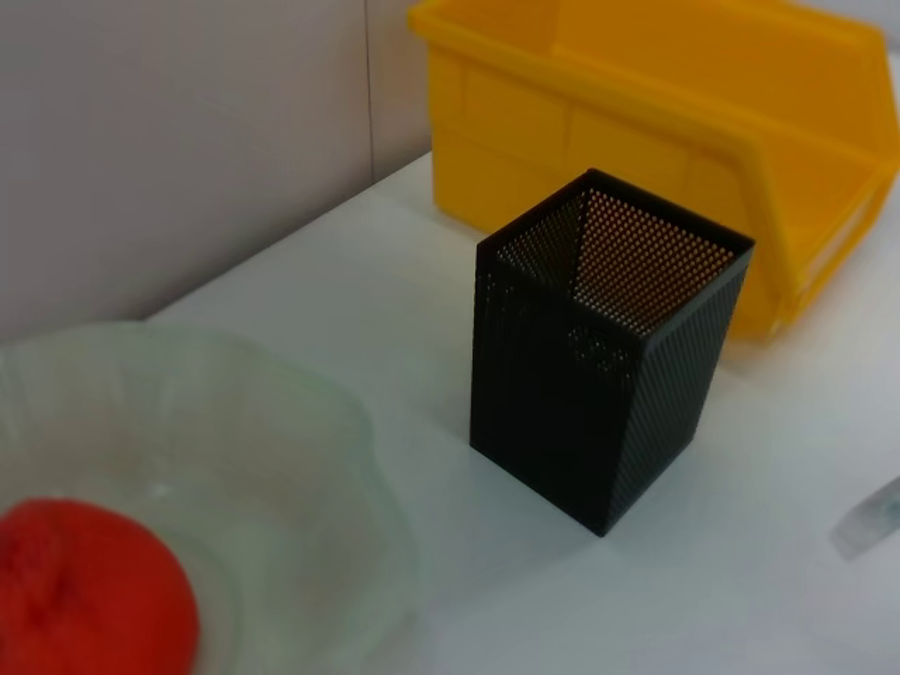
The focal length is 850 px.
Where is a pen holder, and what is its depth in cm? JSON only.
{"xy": [605, 381], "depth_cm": 28.9}
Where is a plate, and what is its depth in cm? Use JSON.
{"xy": [297, 466], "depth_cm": 33.3}
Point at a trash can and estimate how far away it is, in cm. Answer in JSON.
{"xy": [675, 114], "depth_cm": 35.1}
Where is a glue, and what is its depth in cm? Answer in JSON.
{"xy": [872, 522], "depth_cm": 34.4}
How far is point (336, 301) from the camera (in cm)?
44.4
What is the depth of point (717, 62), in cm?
46.1
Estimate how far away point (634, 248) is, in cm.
34.2
